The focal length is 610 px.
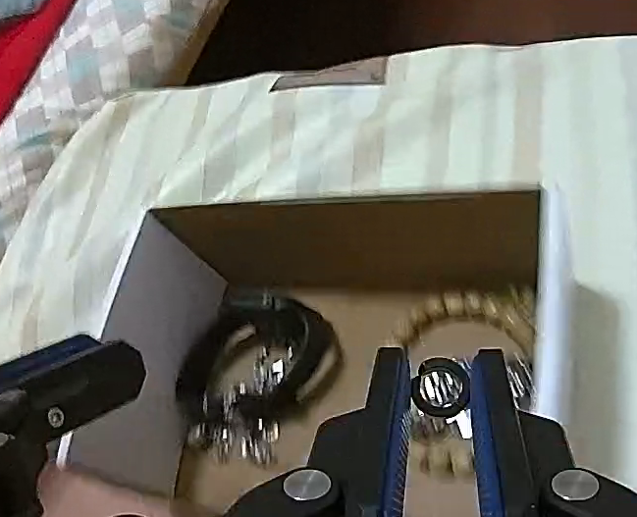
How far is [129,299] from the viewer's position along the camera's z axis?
25.1 centimetres

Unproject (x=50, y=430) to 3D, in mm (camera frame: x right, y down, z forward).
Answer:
(-69, 43, 138)

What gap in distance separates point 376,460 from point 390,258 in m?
0.170

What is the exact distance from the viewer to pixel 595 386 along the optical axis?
0.211 meters

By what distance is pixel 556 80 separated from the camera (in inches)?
11.34

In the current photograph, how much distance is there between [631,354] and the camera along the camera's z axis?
209mm

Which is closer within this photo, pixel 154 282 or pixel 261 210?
pixel 261 210

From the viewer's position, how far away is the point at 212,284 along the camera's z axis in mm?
300

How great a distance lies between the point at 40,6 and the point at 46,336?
400 mm

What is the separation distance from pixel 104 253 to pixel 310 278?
15.6 centimetres

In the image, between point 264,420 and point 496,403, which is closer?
point 496,403

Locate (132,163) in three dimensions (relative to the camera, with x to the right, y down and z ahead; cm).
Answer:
(-13.3, -6.4, 41.0)

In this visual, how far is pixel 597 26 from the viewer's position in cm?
88.0

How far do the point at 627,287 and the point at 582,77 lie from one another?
0.406 feet

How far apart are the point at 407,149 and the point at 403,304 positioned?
8.8 centimetres

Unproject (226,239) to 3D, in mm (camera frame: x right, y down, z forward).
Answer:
(-42, -8, 270)

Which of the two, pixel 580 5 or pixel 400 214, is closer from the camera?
pixel 400 214

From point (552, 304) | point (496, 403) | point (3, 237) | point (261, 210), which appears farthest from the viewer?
point (3, 237)

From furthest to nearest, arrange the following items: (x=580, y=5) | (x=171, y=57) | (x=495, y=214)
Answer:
(x=580, y=5)
(x=171, y=57)
(x=495, y=214)

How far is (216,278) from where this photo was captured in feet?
0.994

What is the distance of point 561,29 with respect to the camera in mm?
908

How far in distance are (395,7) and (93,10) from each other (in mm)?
724

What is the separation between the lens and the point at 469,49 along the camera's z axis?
325 millimetres
